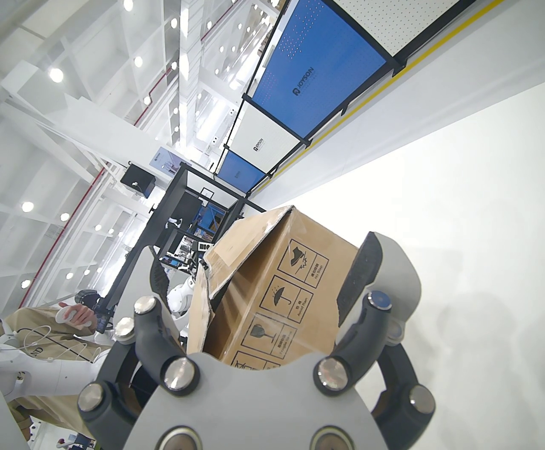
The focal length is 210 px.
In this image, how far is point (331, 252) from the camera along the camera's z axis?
0.204 m

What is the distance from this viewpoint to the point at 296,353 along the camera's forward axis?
186 mm

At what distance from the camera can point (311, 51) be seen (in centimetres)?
197.5

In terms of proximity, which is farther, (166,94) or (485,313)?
(166,94)

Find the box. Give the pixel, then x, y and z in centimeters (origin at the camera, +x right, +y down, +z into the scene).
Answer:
(255, 239), at (-1.2, 1.5, 19.9)

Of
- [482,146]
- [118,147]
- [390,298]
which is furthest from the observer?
[118,147]

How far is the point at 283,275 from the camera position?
18.7 centimetres

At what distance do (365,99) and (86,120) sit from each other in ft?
14.660

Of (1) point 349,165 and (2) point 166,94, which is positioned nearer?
(1) point 349,165

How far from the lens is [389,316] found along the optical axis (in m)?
0.070

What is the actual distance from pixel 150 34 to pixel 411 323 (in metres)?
5.941

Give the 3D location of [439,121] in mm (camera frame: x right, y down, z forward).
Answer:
(1000, -610, 1118)

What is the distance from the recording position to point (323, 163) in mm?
2318

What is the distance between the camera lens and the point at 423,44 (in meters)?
1.548

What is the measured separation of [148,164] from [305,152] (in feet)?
9.407

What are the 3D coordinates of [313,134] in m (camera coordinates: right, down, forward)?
(0.664, -1.335, 2.982)

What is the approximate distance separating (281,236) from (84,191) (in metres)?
6.296

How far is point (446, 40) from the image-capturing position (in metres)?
1.338
